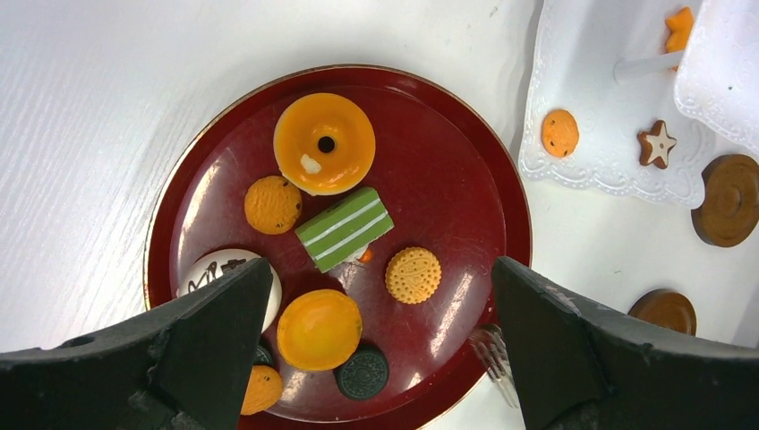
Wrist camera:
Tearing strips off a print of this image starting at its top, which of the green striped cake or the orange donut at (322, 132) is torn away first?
the orange donut
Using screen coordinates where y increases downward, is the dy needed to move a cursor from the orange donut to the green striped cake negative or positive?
positive
